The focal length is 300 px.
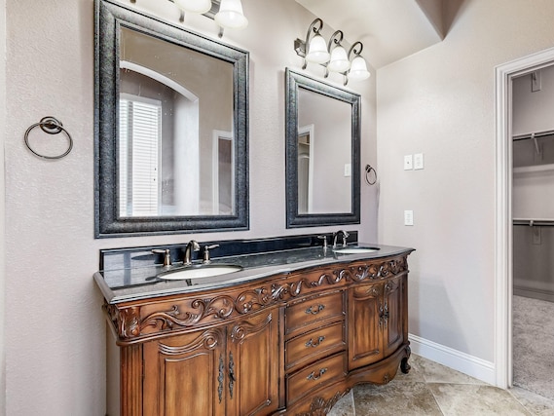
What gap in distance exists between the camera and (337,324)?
1.66 meters

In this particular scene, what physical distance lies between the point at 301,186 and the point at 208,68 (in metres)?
0.96

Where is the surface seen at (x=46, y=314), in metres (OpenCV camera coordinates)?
(-0.96, 0.44, 1.23)

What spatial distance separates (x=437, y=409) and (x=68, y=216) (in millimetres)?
2189

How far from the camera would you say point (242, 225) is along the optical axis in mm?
1828

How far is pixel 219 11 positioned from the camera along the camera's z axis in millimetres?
1610

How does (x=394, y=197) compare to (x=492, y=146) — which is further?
(x=394, y=197)

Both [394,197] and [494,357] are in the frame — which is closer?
[494,357]

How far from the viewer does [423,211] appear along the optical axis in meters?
2.43

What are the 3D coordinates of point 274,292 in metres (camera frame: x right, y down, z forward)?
(-0.01, 0.38, 1.37)

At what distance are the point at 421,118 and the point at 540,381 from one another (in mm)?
1959

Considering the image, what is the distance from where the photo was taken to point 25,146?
1194mm

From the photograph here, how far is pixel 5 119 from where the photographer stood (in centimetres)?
114

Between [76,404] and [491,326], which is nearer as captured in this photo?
[76,404]

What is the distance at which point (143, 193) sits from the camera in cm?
147

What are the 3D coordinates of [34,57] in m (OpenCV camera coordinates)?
(-1.01, -0.62, 1.22)

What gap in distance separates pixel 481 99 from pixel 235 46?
1.68m

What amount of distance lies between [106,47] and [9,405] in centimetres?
156

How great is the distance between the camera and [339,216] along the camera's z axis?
7.88 ft

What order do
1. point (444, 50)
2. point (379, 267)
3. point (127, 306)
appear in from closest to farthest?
point (127, 306)
point (379, 267)
point (444, 50)

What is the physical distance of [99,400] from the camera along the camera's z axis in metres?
1.36

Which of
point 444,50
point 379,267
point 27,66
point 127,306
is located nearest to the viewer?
point 127,306

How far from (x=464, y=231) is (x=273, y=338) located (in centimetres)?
164
